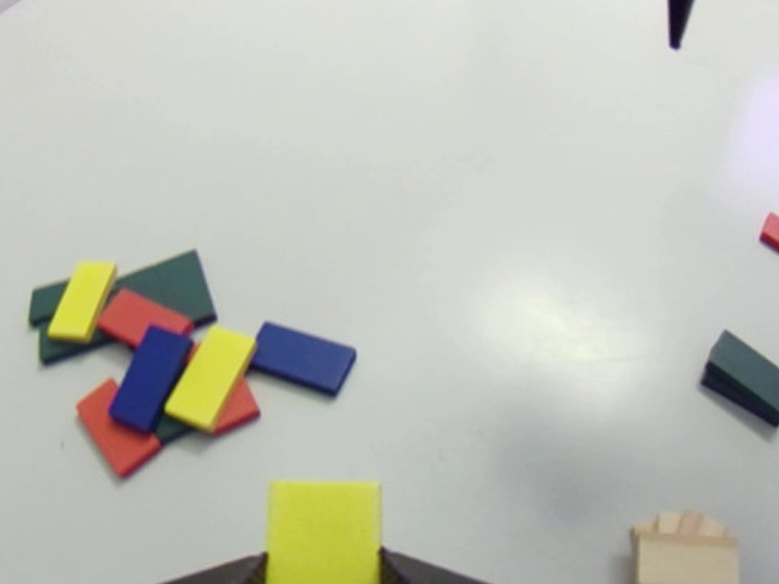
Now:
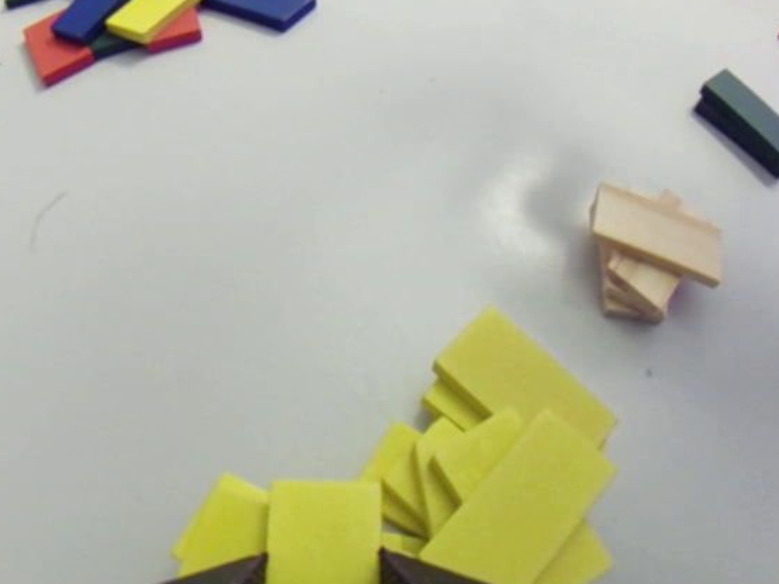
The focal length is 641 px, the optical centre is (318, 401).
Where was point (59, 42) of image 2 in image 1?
[123, 430]
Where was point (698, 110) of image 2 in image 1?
[703, 382]
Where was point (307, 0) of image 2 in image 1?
[349, 355]
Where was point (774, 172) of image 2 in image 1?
[773, 422]
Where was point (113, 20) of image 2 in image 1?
[173, 405]
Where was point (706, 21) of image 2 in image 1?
[696, 255]
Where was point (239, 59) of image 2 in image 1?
[299, 436]
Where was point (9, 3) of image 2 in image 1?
[43, 360]
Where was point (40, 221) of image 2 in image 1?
out of view
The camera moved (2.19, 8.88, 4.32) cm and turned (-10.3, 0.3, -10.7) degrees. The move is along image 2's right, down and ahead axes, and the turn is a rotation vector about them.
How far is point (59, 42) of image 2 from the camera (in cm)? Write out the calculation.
Match in image 1: (123, 430)
Lens distortion: too large to triangulate
Depth by eye: about 20.5 cm
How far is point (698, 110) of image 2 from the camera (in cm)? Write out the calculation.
Match in image 1: (703, 382)
Lens distortion: too large to triangulate
Depth by eye: about 18.9 cm
